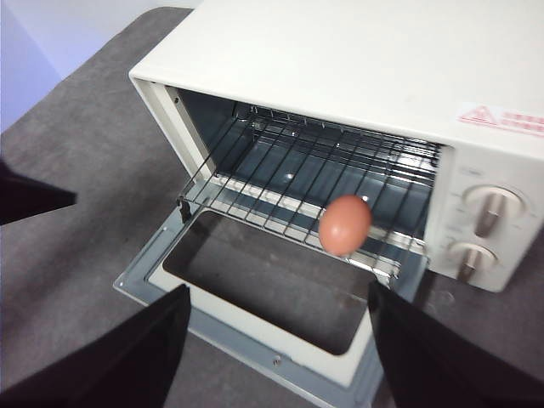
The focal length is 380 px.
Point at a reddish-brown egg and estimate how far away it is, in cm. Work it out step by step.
Pixel: (346, 224)
Opposite edges: (345, 195), (345, 257)
Span in pixels = 257 - 195 = 62 px
Physical span ~ 5.8 cm
Distance from the camera = focal length * physical span / span in pixels = 380 * 5.8 / 62 = 35.5 cm
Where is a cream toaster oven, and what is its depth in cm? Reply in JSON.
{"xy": [340, 59], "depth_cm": 30.4}
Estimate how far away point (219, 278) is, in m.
0.443
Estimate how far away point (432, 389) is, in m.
0.082
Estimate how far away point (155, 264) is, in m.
0.472
